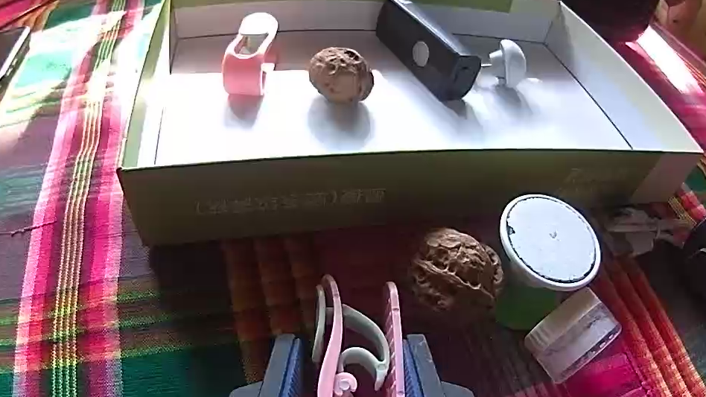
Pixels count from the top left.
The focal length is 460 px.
If I nudge the pink clip located at column 360, row 374 away from the white lid located at column 547, row 259, which way does it travel in the photo, right or left?
left

If a depth image from this camera shows near things brighter, would the walnut located at column 342, row 74 appear darker than the white lid located at column 547, row 259?
yes

Sliding a ruler held flat across the picture from its top edge downward, which of the pink clip located at column 360, row 374 or the walnut located at column 342, row 74 does the ruler reach first?
the walnut

Reading the image line by line, starting at the top like a page of text, which of the walnut located at column 342, row 74 or the white lid located at column 547, row 259 comes later?
the white lid

The gripper is over the walnut located at column 342, row 74 and must go to the white lid located at column 547, row 259. Which way across the image should it move, right or left?
right

Does reaching the walnut located at column 342, row 74 with the camera take a longer move than reaching the white lid located at column 547, row 259?
yes

